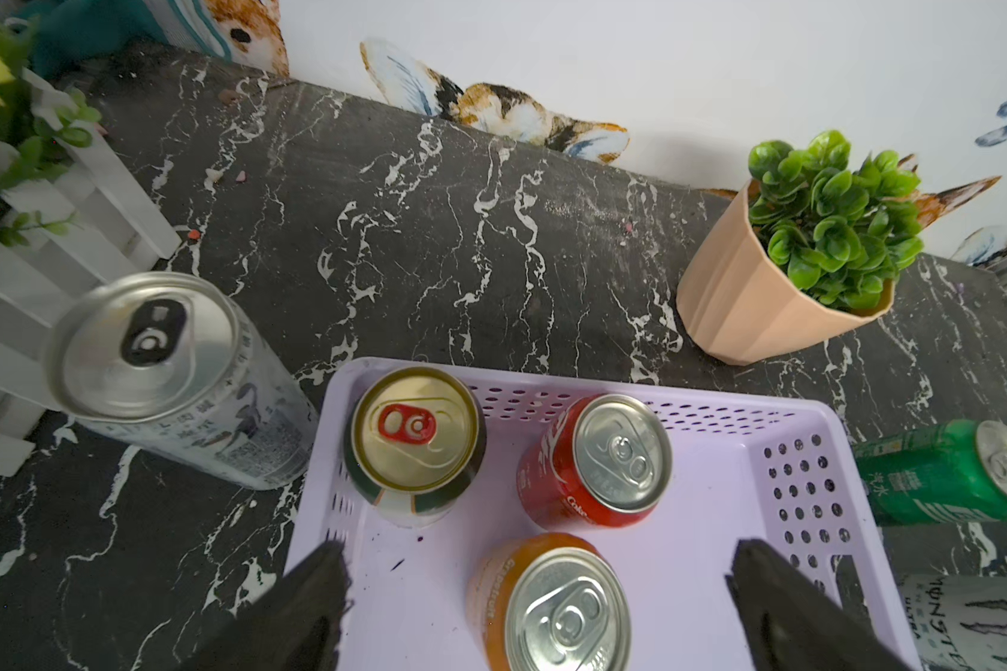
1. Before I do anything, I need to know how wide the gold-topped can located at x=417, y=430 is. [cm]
About 6.0cm
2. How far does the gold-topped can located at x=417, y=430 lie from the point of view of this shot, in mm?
About 180mm
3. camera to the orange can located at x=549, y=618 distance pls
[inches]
About 6.5in
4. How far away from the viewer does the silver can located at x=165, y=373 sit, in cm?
About 13.9cm
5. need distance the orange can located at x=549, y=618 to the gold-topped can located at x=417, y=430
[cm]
About 9.2cm
